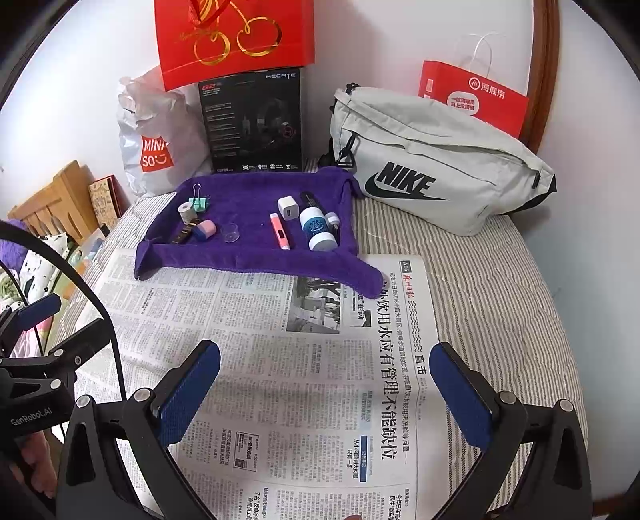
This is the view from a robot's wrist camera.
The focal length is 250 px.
<question>The pink marker at <279, 232> or the surface at <145, 354>: which one is farther away from the camera? Reply in plain English.</question>
<answer>The pink marker at <279, 232>, by depth.</answer>
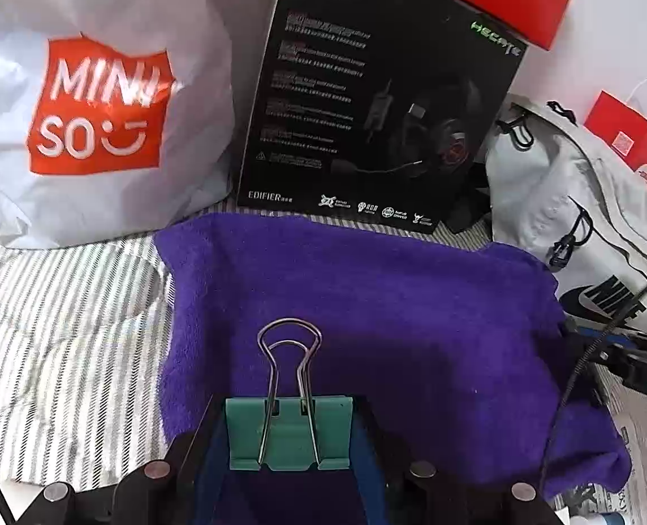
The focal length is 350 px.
<question>The grey-and-white striped sheet at <56, 341> or the purple towel at <379, 307>: which one is farther away from the camera? Reply in plain English.</question>
<answer>The purple towel, by depth.</answer>
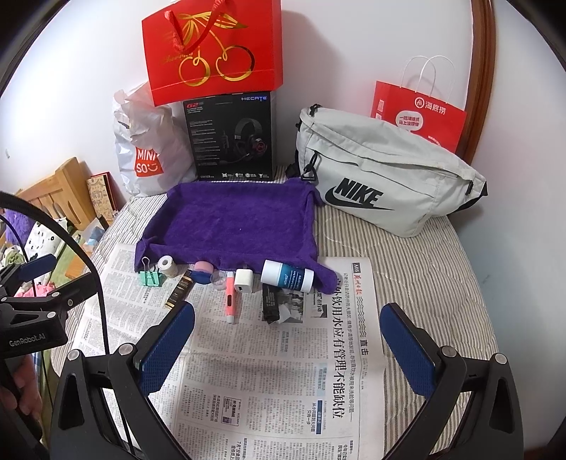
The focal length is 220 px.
<question>The surface at <302, 156> or the bottle at <287, 276>: which one is farther away from the camera? Reply in plain English.</question>
<answer>The surface at <302, 156>, by depth.</answer>
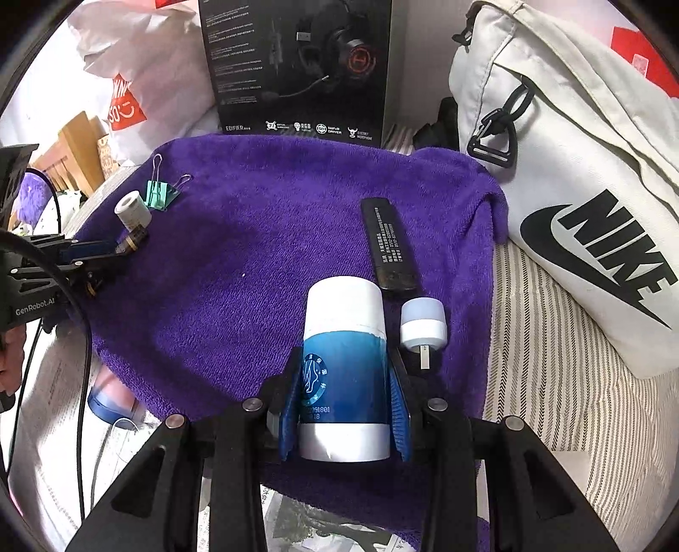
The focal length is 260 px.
<question>The surface at <301, 145> or the small white plug at <424, 325>: which one is farther away from the camera? Reply in plain English.</question>
<answer>The surface at <301, 145>, by depth.</answer>
